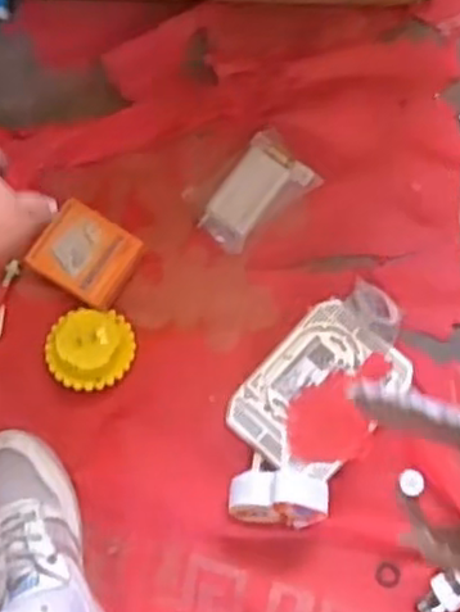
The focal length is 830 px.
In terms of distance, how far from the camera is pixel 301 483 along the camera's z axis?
26.55 inches

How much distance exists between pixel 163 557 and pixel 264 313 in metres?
0.228

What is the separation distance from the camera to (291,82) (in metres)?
0.759

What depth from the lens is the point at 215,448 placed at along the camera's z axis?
0.727 m

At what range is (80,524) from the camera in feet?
2.328

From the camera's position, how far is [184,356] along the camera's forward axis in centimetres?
74.2

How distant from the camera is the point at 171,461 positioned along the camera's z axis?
0.723 m

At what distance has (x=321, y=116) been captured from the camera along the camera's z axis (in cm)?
76.0

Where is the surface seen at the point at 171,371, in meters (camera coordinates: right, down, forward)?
(-0.052, 0.058, 0.738)

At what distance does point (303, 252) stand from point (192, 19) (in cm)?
24.5

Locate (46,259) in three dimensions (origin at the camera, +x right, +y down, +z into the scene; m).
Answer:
(-0.161, -0.041, 0.734)

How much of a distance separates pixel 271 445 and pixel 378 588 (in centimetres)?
15.3

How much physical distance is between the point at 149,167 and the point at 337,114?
0.584 feet

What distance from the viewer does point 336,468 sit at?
709 millimetres

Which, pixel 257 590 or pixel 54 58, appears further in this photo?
pixel 54 58

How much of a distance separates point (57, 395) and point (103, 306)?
0.088 metres

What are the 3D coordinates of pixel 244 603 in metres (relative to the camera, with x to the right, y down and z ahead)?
(0.012, 0.254, 0.712)

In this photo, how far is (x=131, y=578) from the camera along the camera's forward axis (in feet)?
2.326

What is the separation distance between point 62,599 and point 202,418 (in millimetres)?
190

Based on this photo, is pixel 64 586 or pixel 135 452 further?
pixel 135 452

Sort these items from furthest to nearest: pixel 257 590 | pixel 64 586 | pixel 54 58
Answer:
pixel 54 58 > pixel 257 590 > pixel 64 586

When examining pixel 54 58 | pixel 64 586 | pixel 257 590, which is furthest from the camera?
pixel 54 58
